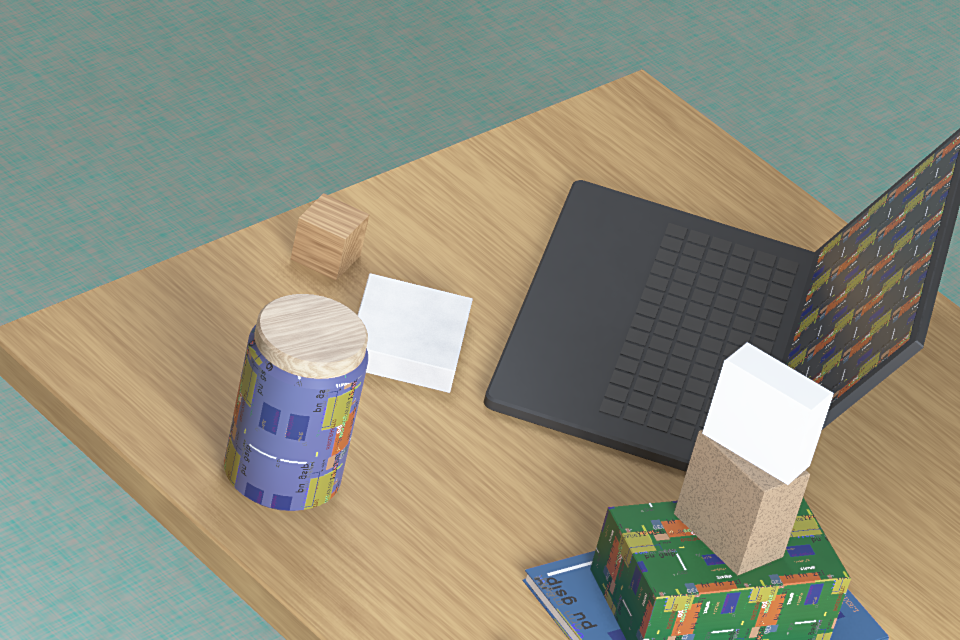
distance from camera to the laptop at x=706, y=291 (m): 2.94
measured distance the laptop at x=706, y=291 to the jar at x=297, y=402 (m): 0.48
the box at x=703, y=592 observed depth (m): 2.56
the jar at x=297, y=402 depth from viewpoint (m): 2.58
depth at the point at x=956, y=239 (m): 4.16
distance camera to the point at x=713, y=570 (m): 2.58
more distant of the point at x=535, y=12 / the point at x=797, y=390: point at x=535, y=12
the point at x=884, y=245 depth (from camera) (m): 2.87
